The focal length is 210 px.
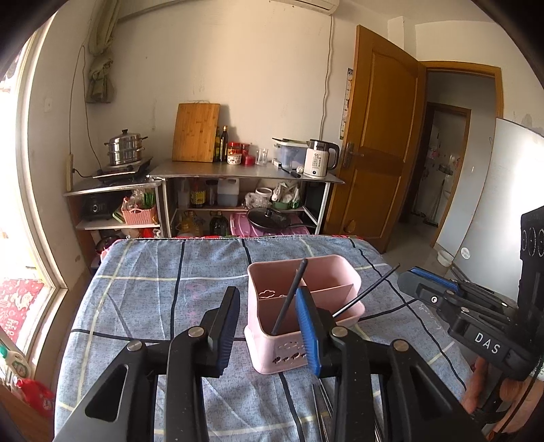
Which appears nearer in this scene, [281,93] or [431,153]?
[281,93]

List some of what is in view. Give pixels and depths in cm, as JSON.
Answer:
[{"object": "pink utensil holder", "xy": [265, 345], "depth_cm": 22.6}, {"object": "checked blue tablecloth", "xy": [153, 306], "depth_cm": 33.3}]

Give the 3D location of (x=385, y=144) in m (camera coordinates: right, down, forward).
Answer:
(0.879, -0.714, 1.303)

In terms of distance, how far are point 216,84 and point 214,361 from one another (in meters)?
1.63

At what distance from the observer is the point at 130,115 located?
109.2 cm

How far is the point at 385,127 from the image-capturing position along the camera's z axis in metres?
1.23

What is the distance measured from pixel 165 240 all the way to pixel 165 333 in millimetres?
290

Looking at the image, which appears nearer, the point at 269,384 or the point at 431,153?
the point at 269,384

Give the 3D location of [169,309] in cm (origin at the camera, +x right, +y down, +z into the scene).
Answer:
(-18.1, 12.9, 33.3)

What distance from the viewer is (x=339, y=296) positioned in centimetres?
28.0

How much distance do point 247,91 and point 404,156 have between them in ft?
4.46

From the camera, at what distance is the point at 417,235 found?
254.8 cm

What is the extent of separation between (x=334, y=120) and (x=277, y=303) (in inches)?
67.51

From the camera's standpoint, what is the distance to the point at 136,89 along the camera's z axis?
1.00 meters

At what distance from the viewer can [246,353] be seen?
0.953ft

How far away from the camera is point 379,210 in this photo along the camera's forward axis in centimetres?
162.6

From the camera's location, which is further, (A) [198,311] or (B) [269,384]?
(A) [198,311]

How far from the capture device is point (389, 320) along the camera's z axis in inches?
14.27
